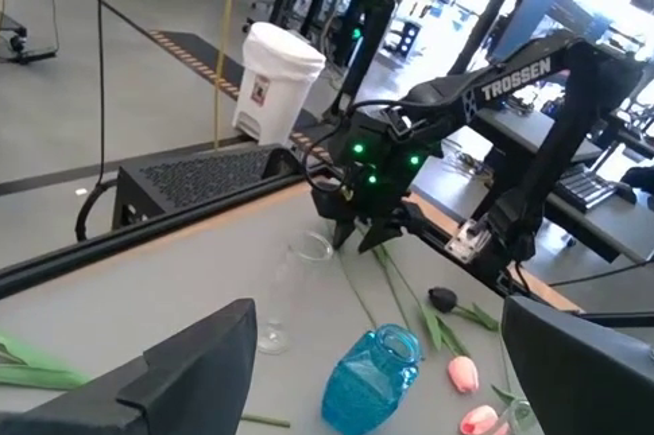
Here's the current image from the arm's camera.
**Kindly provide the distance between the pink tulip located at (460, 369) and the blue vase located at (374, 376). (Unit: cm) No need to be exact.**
22 centimetres

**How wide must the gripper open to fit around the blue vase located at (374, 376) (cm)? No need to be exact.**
6 centimetres

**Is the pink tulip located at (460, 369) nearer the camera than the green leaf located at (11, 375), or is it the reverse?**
the green leaf

